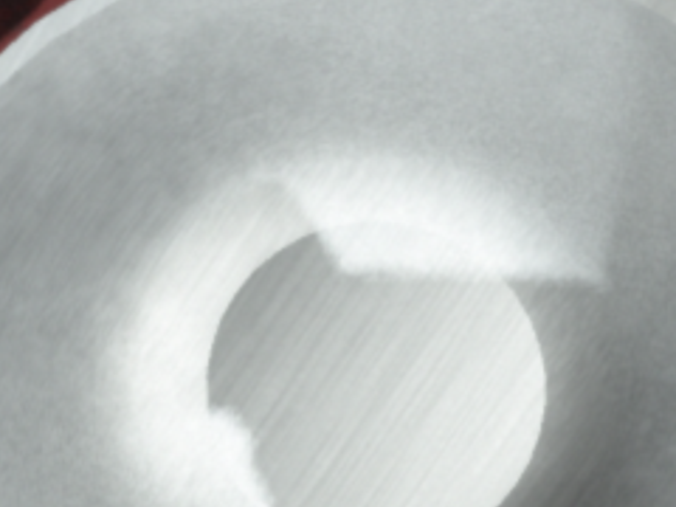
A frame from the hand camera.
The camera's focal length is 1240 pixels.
distance from the bowl @ (x=381, y=328) to the surface at (x=9, y=147): 7.4 cm
closer: the surface at (x=9, y=147) or the surface at (x=637, y=263): the surface at (x=9, y=147)
camera depth of the bowl @ (x=381, y=328): 21.9 cm
